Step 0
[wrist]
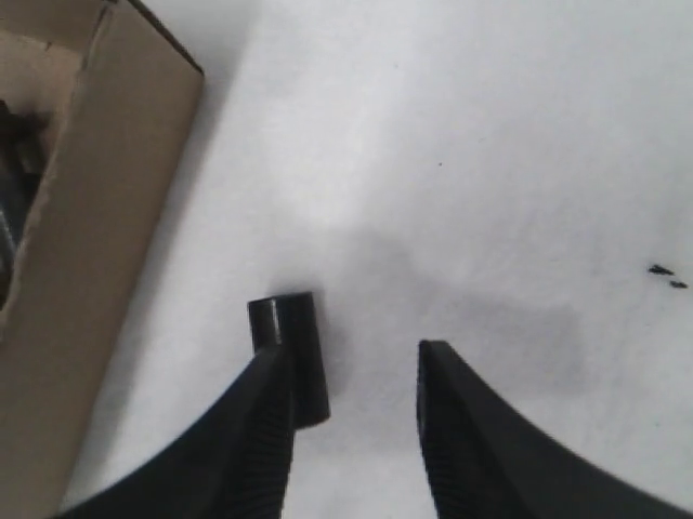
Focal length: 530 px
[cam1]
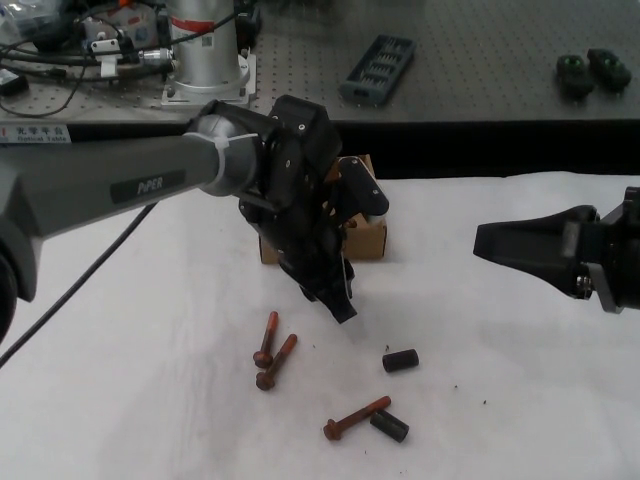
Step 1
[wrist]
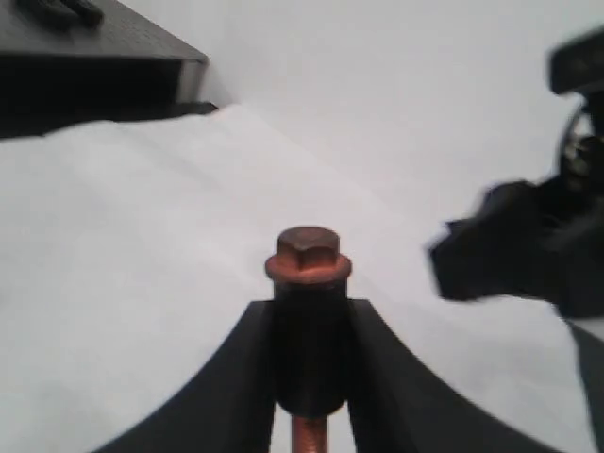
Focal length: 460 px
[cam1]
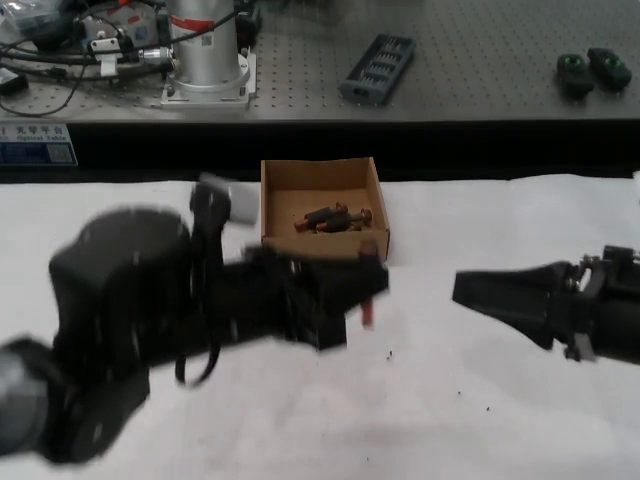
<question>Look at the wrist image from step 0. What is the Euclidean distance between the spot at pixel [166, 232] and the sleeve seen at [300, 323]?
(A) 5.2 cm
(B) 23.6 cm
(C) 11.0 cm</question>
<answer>A</answer>
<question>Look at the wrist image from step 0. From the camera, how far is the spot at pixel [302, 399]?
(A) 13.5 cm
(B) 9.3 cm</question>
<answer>A</answer>
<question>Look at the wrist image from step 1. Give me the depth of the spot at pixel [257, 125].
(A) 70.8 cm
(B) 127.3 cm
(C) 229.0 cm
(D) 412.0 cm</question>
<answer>A</answer>
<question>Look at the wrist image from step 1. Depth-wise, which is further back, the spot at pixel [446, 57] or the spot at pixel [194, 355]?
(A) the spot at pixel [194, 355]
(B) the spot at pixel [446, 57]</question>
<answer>B</answer>
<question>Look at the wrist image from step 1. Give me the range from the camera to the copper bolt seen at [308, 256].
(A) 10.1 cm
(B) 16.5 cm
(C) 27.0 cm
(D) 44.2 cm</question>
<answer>A</answer>
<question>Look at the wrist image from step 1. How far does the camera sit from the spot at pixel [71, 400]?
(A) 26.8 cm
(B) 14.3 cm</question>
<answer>A</answer>
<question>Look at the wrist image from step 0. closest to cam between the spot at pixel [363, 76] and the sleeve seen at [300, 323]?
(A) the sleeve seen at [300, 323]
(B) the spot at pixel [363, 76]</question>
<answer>A</answer>
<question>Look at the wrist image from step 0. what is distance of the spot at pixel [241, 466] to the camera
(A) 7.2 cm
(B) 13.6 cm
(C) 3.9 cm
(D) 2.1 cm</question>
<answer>A</answer>
